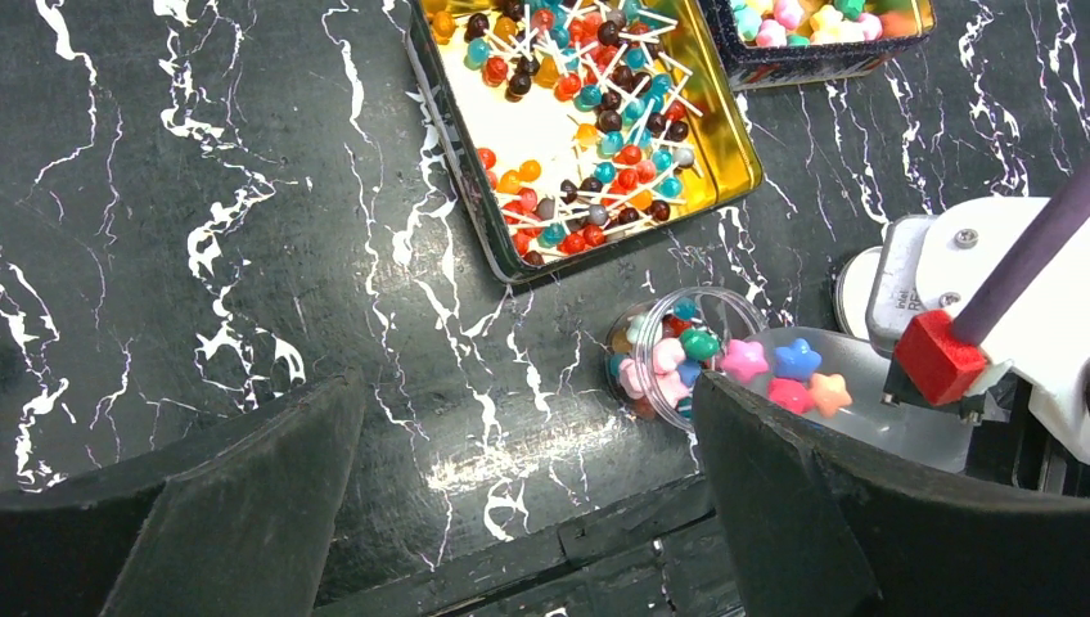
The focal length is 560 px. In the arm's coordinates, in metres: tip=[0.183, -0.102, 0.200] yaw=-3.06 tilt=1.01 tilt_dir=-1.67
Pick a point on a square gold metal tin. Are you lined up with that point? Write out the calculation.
Square gold metal tin: pixel (462, 140)
Going straight down, the gripper lands at: (441, 376)
Offset right in the image ≈ 0.003 m
Offset up in the image ≈ 0.127 m
Image right, in the arm's axes = (cos(yaw), sin(yaw)) = (cos(-3.06), sin(-3.06)) = (-0.997, -0.082)
Image up, in the arm's axes = (-sin(yaw), cos(yaw)) = (0.082, -0.997)
Move = offset right * image right + offset up * image up = 0.003 * (-0.997, -0.082) + 0.127 * (0.082, -0.997) = (0.007, -0.127) m
Goal = tip + move = (0.183, -0.102) + (0.007, -0.127) = (0.190, -0.229) m
Length of the move = sqrt(0.007^2 + (-0.127)^2) = 0.127 m
Lined up (within 0.02 m)? 0.127 >= 0.02, so no
